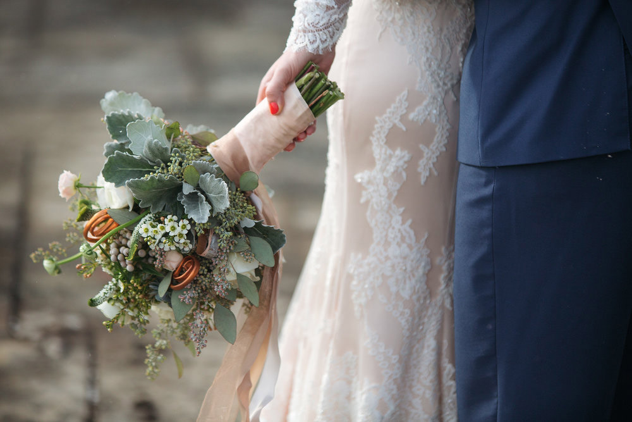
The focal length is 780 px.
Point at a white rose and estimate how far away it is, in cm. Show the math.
Location: (113, 195)
Edge pixels: (97, 185), (133, 205)
Size in pixels = √((133 − 97)² + (205 − 185)²) = 41 px
Actual size ≈ 4.5 cm
Depth = focal length × actual size ÷ size in pixels = 780 × 4.5 ÷ 41 = 85.6 cm
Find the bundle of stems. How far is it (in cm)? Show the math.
Location: (317, 88)
Edge pixels: (303, 68), (329, 106)
Size in pixels = √((329 − 303)² + (106 − 68)²) = 46 px
Actual size ≈ 5.2 cm
Depth = focal length × actual size ÷ size in pixels = 780 × 5.2 ÷ 46 = 88.2 cm
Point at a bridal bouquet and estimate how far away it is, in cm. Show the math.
Location: (183, 217)
Edge pixels: (110, 329), (309, 63)
Size in pixels = √((309 − 110)² + (329 − 63)²) = 332 px
Actual size ≈ 36.7 cm
Depth = focal length × actual size ÷ size in pixels = 780 × 36.7 ÷ 332 = 86.2 cm
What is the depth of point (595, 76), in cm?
77.5
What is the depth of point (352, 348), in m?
0.941
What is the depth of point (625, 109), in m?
0.766
